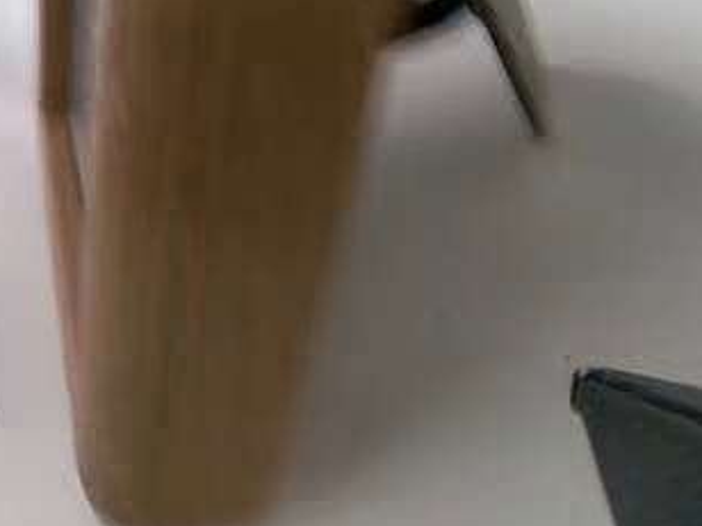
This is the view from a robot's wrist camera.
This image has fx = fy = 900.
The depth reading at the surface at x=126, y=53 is 9 centimeters.
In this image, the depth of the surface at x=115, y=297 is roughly 11 centimeters.
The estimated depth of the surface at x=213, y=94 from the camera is 9 centimeters.
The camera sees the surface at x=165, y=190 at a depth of 10 centimeters.
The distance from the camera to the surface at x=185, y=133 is 10 centimeters.
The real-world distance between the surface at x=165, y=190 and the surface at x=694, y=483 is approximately 6 centimeters.
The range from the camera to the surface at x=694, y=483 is 8 centimeters.
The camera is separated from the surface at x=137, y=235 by 10 centimeters.
